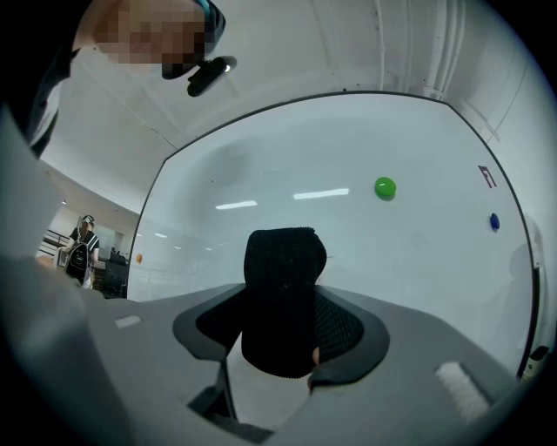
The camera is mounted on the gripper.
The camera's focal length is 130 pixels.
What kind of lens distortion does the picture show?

Strong fisheye curving, with dark corners.

Are the camera and pixel column 188, row 191 more than 40 centimeters apart?

no

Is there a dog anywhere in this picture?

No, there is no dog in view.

Estimate depth: the round green magnet seen at column 385, row 187.

14.8 centimeters

How much distance separates the camera from the glossy white whiteboard seen at column 348, row 227?

15.5 centimeters

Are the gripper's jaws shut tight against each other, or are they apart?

The jaws are apart, with a black fabric-like object between them.

